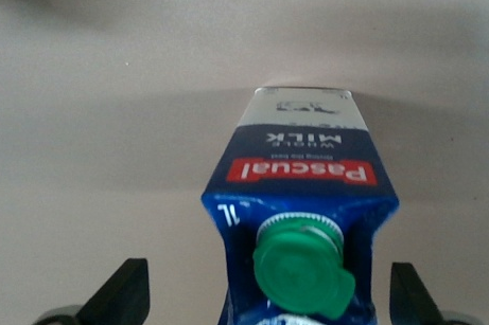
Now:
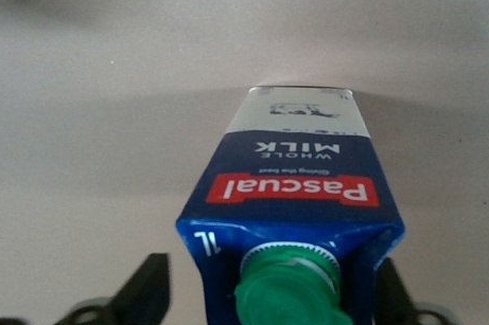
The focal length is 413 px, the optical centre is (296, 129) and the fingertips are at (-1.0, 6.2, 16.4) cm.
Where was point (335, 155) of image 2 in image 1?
[337, 144]
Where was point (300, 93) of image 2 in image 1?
[303, 93]
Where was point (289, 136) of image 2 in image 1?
[295, 128]
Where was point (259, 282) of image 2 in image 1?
[274, 247]
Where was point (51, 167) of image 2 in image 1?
[65, 163]
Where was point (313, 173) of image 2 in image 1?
[318, 158]
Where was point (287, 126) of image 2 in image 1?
[294, 120]
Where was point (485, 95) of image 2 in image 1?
[475, 97]
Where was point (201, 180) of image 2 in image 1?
[219, 163]
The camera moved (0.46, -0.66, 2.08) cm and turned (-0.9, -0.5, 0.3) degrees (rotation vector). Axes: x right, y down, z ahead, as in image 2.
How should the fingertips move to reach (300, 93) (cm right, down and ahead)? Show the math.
Same point in image 1: (303, 93)
Lens distortion: small
Without the rotation = (303, 93) rotated by (0.9, 0.5, -0.3) degrees = (306, 86)
Shift in y = 86 - 93 = -7 px, too small to triangulate
Depth ≈ 27.0 cm
Right of the camera = (x - centre x) · depth / focal length = (300 - 296) · 27.0 / 413 = 0.3 cm
Down from the camera = (y - centre y) · depth / focal length = (93 - 129) · 27.0 / 413 = -2.4 cm
From the fingertips = (right, down, depth) - fingertips = (0.3, -2.4, 27.0) - (-1.0, 6.2, 16.4) = (1.3, -8.6, 10.6) cm
If I closed now, would that point be between the fingertips? no
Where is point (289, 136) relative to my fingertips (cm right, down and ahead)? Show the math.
Same point in image 1: (295, 128)
Lens distortion: small
Without the rotation = (295, 128) rotated by (0.9, 0.5, -0.3) degrees = (299, 122)
Shift in y = 122 - 136 = -14 px
Pixels from centre = 122 - 129 = -7 px
Depth = (focal length · move down - pixels from centre · move ahead) / shift = (413 · (-0.66) - (-7) · 2.08) / (-14) = (-272.58 - (-14.56)) / (-14) = -258.02 / (-14) = 18.4 cm
Right of the camera = (x - centre x) · depth / focal length = (289 - 296) · 18.4 / 413 = -0.3 cm
Down from the camera = (y - centre y) · depth / focal length = (136 - 129) · 18.4 / 413 = 0.3 cm
From the fingertips = (right, down, depth) - fingertips = (-0.3, 0.3, 18.4) - (-1.0, 6.2, 16.4) = (0.7, -5.9, 2.0) cm
If I closed now, would that point be between the fingertips? no
